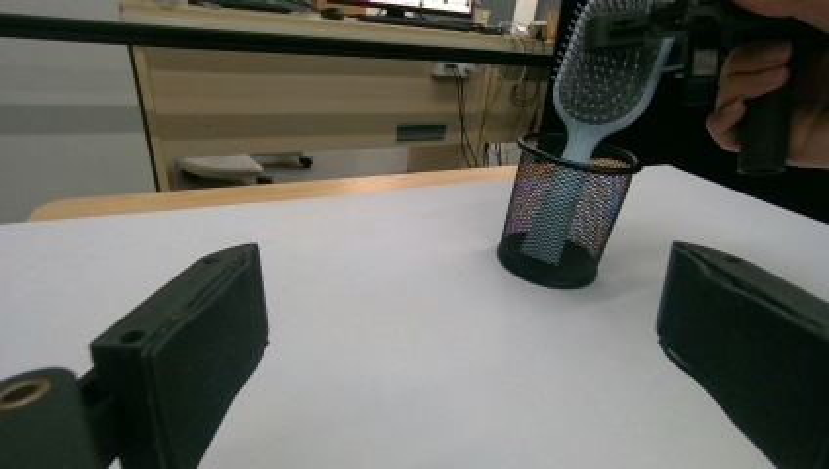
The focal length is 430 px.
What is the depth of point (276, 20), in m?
1.21
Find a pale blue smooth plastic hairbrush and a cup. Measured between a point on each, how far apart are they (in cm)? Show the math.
Pale blue smooth plastic hairbrush: pixel (605, 79), depth ≈ 30.6 cm
Cup: pixel (567, 192), depth ≈ 29.1 cm
Difference in the image plane ≈ 9.0 cm
Depth difference = 30.6 − 29.1 = 1.5 cm
Straight-line distance = √(difference in the image plane² + depth difference²) = √(9.0² + 1.5²) = 9.1 cm
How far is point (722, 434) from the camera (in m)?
0.21
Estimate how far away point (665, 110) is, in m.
1.15
